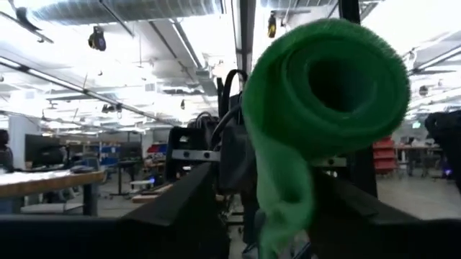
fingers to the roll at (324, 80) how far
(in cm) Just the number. 5.4
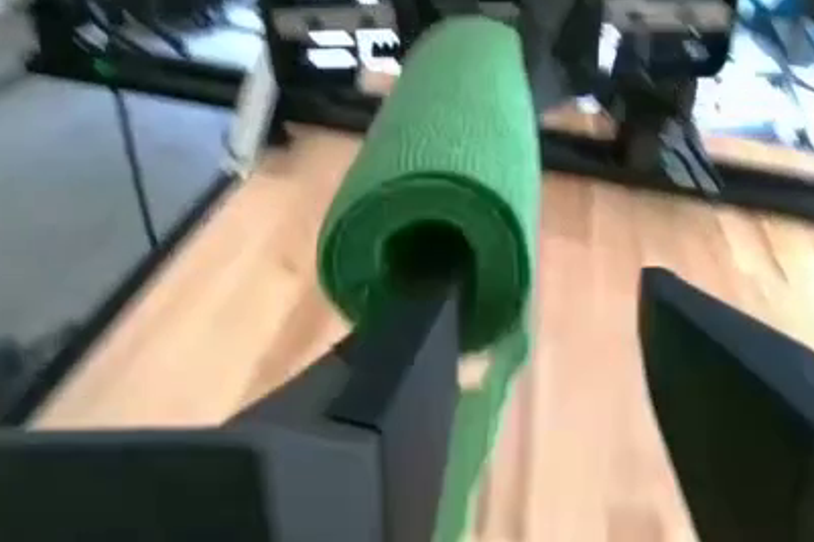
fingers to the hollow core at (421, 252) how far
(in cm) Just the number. 2.3
